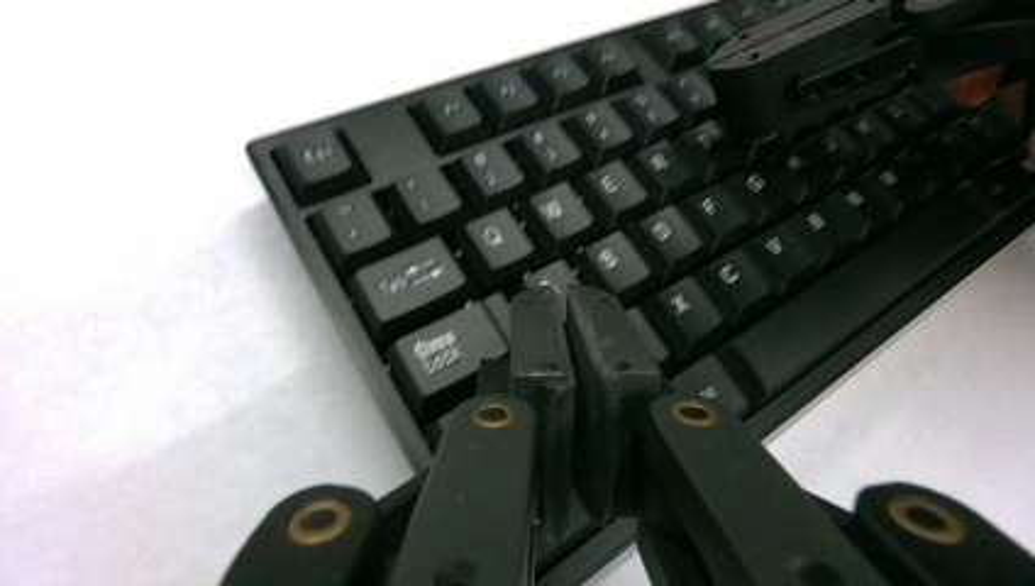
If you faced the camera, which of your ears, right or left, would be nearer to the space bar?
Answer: left
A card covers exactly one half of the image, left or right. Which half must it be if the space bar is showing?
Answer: left
